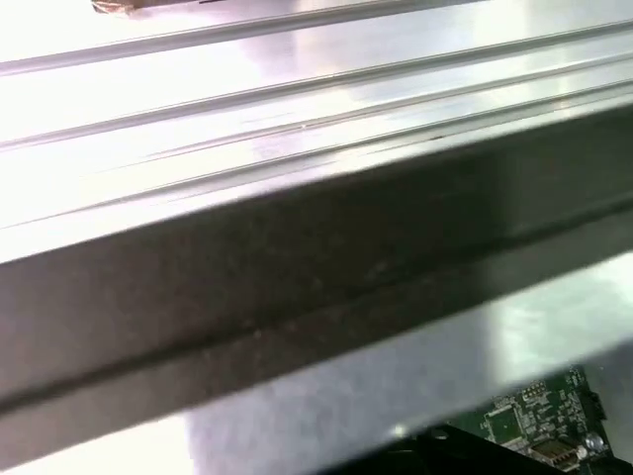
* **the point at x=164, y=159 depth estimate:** 19.3 cm
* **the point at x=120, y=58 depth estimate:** 19.6 cm
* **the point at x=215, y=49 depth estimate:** 20.5 cm
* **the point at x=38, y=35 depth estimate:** 19.0 cm
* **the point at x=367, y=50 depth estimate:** 21.9 cm
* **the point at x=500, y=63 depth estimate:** 23.1 cm
